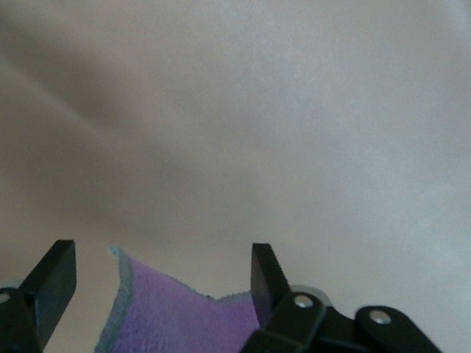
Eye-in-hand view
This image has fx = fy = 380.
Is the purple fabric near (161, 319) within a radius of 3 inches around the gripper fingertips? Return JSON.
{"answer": true}
